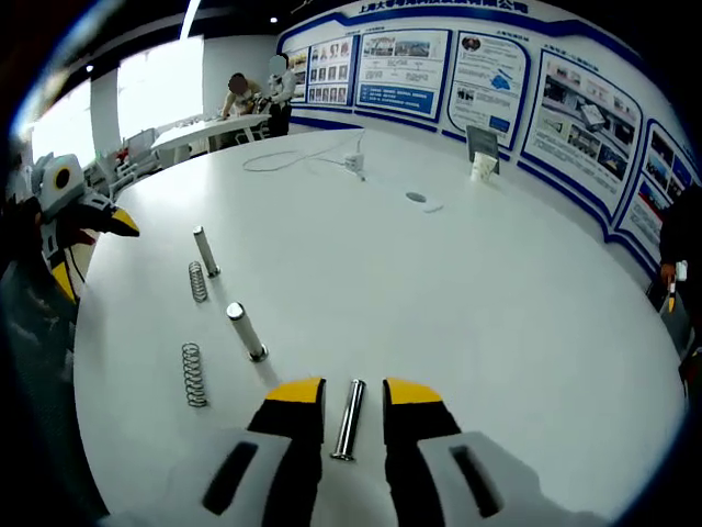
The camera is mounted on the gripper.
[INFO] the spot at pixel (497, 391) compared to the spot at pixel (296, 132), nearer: The spot at pixel (497, 391)
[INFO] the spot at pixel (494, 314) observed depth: 212 mm
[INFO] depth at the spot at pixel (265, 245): 263 mm
